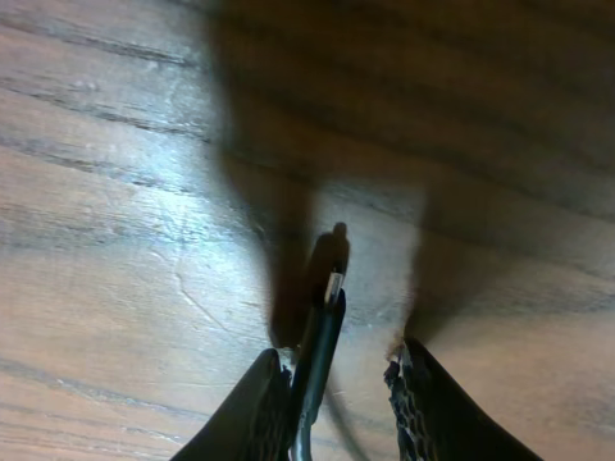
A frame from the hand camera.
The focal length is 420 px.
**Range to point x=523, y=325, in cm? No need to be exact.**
9 cm from the camera.

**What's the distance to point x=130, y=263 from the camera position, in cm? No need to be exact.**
The depth is 9 cm.

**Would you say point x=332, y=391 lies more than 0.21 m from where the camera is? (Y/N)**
N

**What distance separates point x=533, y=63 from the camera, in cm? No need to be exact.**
Maybe 6 cm.

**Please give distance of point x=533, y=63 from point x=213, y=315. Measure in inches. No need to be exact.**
approx 3 in

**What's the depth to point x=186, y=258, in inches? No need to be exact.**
Its depth is about 3 in.

